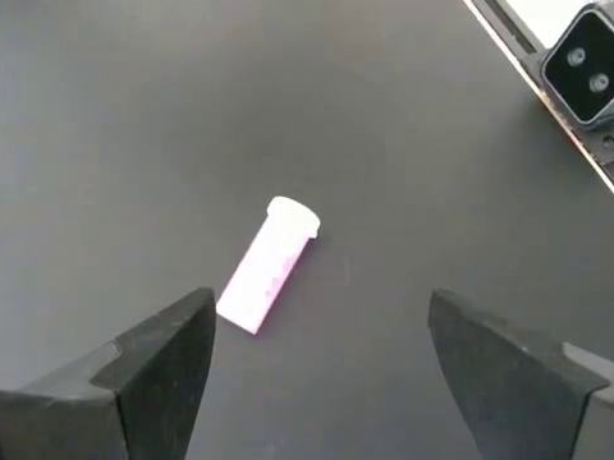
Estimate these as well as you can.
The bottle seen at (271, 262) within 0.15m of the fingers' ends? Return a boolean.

True

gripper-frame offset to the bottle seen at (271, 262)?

0.017m to the left, 0.023m down, 0.080m forward

